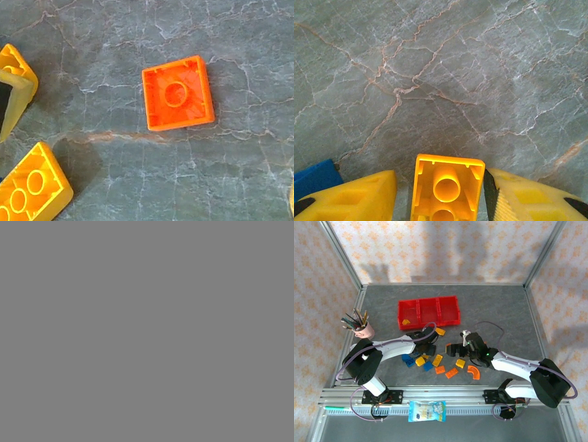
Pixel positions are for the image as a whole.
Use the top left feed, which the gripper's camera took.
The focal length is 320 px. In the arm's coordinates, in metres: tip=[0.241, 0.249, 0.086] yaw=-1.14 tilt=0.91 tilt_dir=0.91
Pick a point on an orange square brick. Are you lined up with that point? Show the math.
Orange square brick: at (176, 92)
Spot straight below the gripper: (208, 178)
Offset right in the image: about -0.010 m
Offset up in the image: about 0.041 m
Image right, in the arm's axes = (cos(yaw), sin(yaw)) = (cos(-1.14), sin(-1.14)) = (0.418, -0.909)
Image up, in the arm's axes = (-sin(yaw), cos(yaw)) = (0.909, 0.418)
Move = offset right * image right + offset up * image up = -0.010 * (0.418, -0.909) + 0.041 * (0.909, 0.418) = (0.033, 0.026) m
Goal = tip + move = (0.241, 0.249) + (0.033, 0.026) = (0.274, 0.275) m
Distance to move = sqrt(0.033^2 + 0.026^2) = 0.042 m
Lined up (within 0.02 m)? 0.042 >= 0.02, so no
